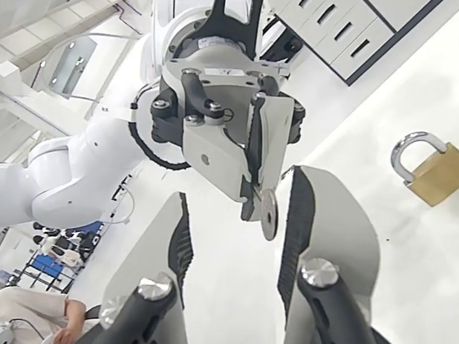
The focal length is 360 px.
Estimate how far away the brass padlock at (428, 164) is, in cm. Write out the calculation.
Physical size ≈ 4.5 cm
Opposite edges: (407, 187), (450, 143)
Apparent size = √((450 − 407)² + (187 − 143)²) = 62 px
Distance = focal length × physical size ÷ apparent size = 360 × 4.5 ÷ 62 = 26.1 cm
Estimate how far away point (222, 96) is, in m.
0.206
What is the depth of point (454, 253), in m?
0.248
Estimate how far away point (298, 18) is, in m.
1.988
